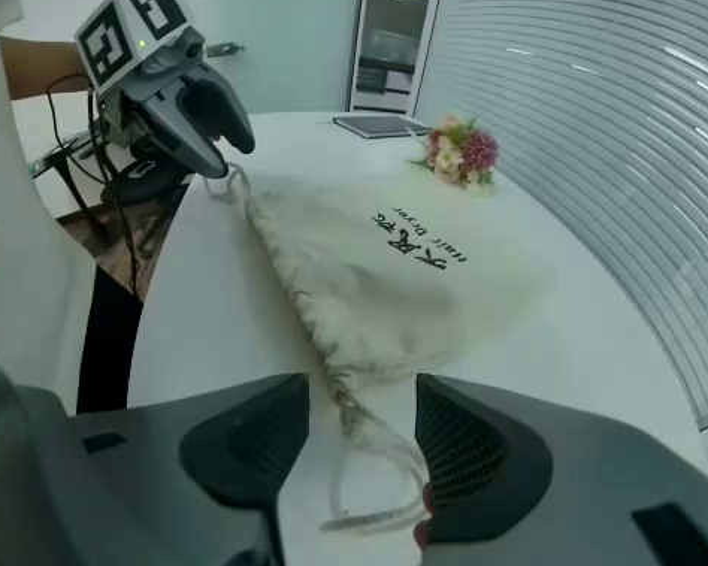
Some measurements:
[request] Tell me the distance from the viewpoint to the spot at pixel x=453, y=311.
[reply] The range from the camera to the spot at pixel x=453, y=311 is 7.1 inches.
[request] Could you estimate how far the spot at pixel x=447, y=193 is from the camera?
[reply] The spot at pixel x=447, y=193 appears at a camera distance of 12.2 inches.
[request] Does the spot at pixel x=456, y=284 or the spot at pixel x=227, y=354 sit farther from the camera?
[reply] Between the spot at pixel x=456, y=284 and the spot at pixel x=227, y=354, the greater distance from the camera belongs to the spot at pixel x=456, y=284.
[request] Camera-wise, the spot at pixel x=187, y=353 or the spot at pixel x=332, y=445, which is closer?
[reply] Of the spot at pixel x=187, y=353 and the spot at pixel x=332, y=445, the lower depth value goes to the spot at pixel x=332, y=445.
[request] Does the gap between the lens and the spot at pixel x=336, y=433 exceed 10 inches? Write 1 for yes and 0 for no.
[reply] 0
